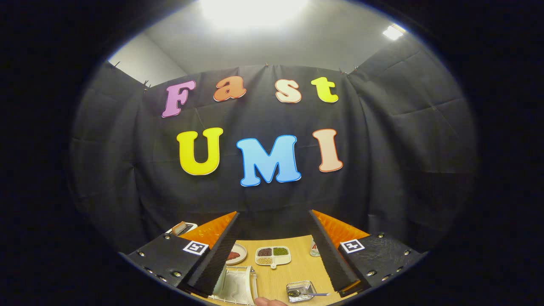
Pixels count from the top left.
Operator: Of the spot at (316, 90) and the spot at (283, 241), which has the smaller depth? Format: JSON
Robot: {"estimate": "spot at (283, 241)"}
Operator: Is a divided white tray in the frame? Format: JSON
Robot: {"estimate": true}
